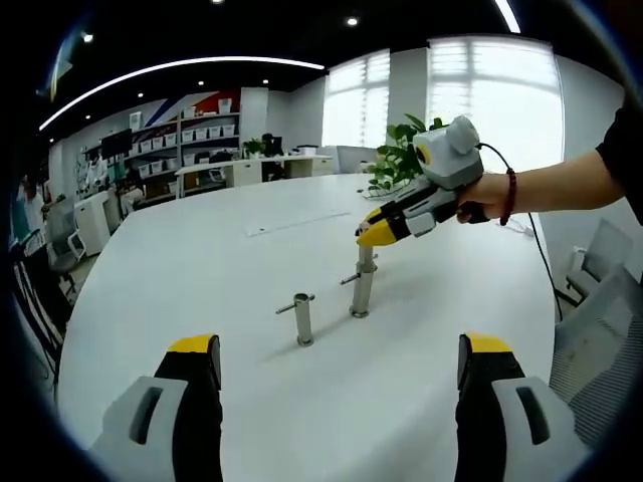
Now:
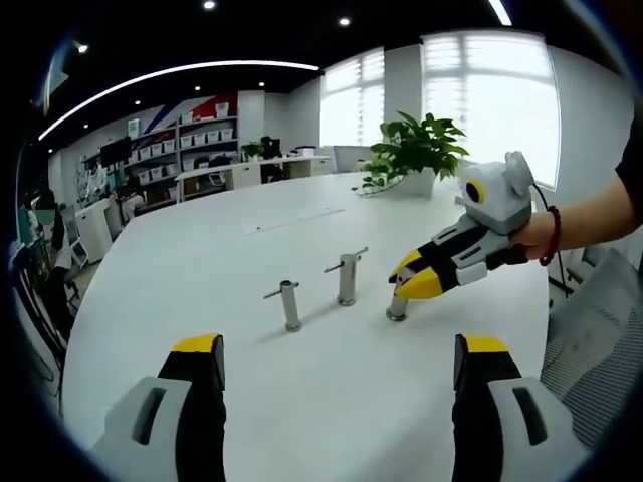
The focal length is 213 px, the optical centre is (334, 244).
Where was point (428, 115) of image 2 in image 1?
[436, 120]
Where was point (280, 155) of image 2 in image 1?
[282, 153]
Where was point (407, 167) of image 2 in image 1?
[414, 171]
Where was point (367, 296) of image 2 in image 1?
[380, 307]
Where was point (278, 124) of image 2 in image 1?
[281, 121]
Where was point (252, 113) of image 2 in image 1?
[255, 110]
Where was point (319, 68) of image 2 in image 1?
[325, 68]
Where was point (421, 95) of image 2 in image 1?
[426, 99]
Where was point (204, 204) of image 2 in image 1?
[205, 201]
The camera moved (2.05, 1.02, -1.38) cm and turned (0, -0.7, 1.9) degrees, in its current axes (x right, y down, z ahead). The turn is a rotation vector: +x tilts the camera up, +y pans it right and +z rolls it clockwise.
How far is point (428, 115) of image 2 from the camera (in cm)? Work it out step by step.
In image 1: (436, 120)
Lens distortion: too large to triangulate
Estimated depth ≈ 71.8 cm
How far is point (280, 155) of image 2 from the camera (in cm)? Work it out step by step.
In image 1: (282, 153)
Lens distortion: too large to triangulate
Estimated depth ≈ 361.1 cm
